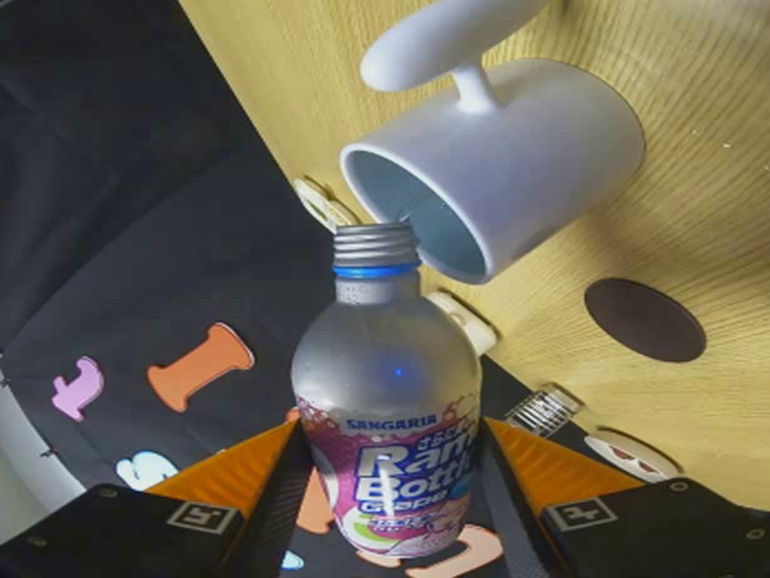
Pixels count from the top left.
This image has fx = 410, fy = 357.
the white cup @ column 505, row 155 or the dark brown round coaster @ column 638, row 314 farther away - The dark brown round coaster.
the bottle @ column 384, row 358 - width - 0.054m.
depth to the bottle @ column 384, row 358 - 0.107m.
